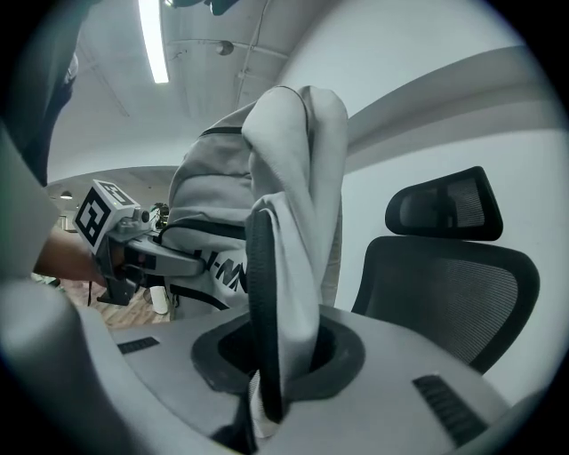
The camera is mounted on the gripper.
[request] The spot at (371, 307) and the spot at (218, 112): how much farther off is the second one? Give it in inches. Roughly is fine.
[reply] 56 in.
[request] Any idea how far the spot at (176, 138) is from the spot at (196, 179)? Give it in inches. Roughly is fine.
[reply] 108 in.
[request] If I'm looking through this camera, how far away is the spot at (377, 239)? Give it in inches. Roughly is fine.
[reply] 18 in.
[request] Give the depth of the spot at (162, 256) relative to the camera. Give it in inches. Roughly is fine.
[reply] 4 in.
